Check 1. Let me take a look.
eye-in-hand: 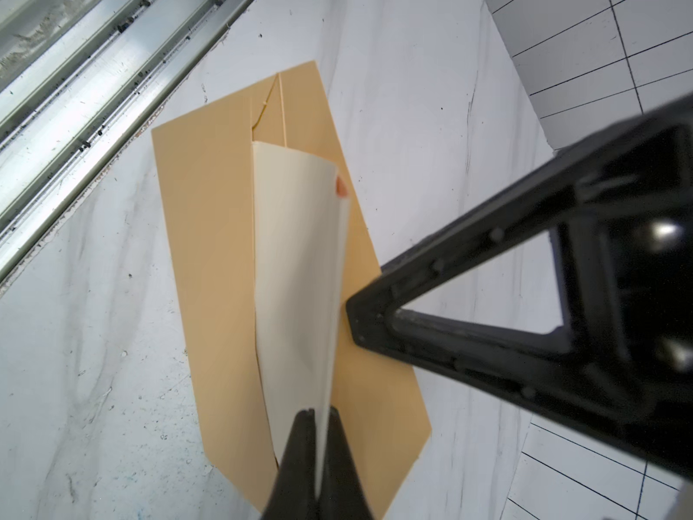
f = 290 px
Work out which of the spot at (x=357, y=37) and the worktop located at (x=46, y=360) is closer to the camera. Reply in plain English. In the comparison between the spot at (x=357, y=37) and the worktop located at (x=46, y=360), the closer to the camera is the worktop located at (x=46, y=360).
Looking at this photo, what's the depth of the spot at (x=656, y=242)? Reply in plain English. The camera is separated from the spot at (x=656, y=242) by 6.4 cm.
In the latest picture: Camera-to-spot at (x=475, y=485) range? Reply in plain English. The camera is separated from the spot at (x=475, y=485) by 48.0 cm.
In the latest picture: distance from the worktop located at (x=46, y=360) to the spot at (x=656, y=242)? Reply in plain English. From the worktop located at (x=46, y=360) to the spot at (x=656, y=242) it is 28.4 cm.
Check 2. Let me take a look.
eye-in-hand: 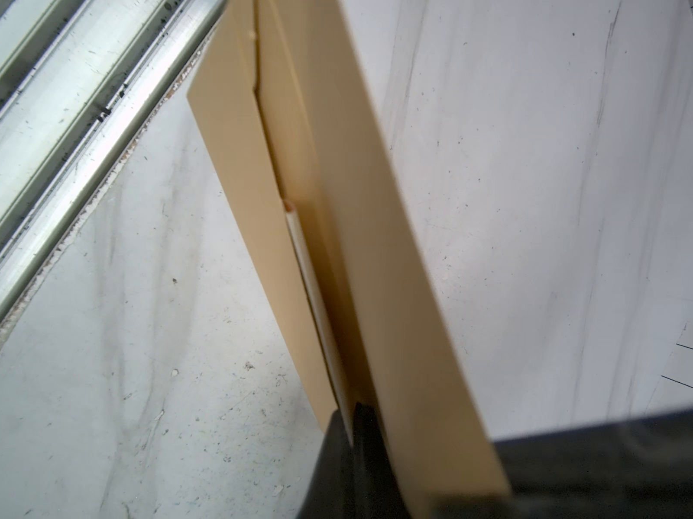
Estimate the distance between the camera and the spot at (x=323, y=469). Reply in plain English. The range from the camera to the spot at (x=323, y=469) is 6.9 cm.
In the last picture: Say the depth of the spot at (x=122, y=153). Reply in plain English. The image puts the spot at (x=122, y=153) at a depth of 15.6 cm.
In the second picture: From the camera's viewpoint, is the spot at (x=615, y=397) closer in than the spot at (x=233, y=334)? no
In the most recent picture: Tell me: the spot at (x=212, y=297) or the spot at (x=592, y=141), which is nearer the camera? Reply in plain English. Between the spot at (x=212, y=297) and the spot at (x=592, y=141), the one more in the foreground is the spot at (x=212, y=297).
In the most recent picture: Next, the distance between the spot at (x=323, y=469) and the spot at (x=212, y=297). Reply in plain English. A string stretched from the spot at (x=323, y=469) to the spot at (x=212, y=297) would measure 14.0 cm.
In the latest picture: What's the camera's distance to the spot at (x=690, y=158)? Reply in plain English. The distance from the camera to the spot at (x=690, y=158) is 42.9 cm.
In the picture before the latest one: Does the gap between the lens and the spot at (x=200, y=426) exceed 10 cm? yes
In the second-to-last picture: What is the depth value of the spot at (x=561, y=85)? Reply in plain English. Measured from the camera, the spot at (x=561, y=85) is 55.4 cm away.
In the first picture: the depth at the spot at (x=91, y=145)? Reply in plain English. The camera sees the spot at (x=91, y=145) at a depth of 18.1 cm.
